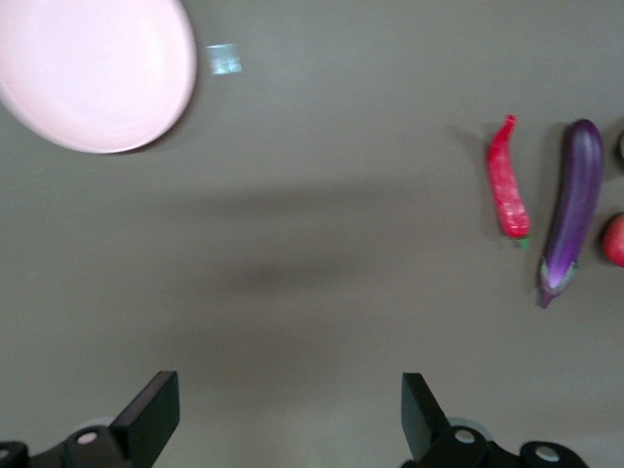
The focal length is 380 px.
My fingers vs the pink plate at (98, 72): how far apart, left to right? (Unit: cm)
Left 21.9 centimeters.
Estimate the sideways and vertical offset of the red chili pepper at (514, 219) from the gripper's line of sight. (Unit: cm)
Right 26.0 centimeters, up 5.8 centimeters.
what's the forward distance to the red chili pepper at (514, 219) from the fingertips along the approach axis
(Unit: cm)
Around 31.4 centimeters.
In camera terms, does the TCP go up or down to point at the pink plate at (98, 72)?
Up.
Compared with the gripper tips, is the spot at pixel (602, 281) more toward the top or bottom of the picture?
Top.
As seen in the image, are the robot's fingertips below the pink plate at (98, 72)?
Yes.
